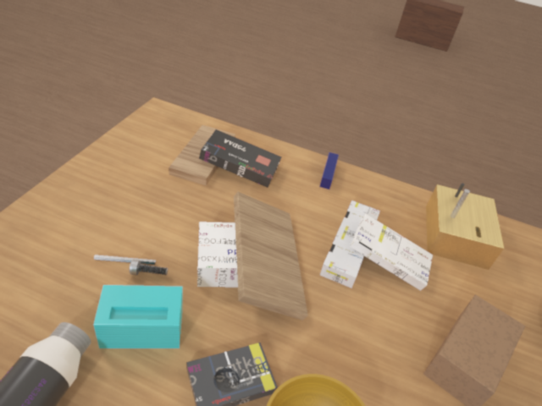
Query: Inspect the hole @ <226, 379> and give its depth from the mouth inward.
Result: Roughly 0.9 centimetres
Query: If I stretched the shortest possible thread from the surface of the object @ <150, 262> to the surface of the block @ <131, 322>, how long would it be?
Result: Roughly 5.3 centimetres
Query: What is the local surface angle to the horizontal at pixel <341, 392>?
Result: Roughly 79°
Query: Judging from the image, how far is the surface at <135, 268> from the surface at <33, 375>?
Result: Roughly 13.7 centimetres
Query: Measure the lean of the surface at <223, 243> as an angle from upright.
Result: Roughly 90°
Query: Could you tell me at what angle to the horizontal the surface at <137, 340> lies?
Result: Roughly 90°
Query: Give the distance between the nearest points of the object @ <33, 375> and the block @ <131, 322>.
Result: Roughly 0.6 centimetres
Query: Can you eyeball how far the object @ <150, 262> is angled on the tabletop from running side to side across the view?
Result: Roughly 0°
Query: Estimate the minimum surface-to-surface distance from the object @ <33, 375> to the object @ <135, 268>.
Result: Roughly 8.3 centimetres
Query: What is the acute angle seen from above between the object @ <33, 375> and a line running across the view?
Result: Roughly 71°
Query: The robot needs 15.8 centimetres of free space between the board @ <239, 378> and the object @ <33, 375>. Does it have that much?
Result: No
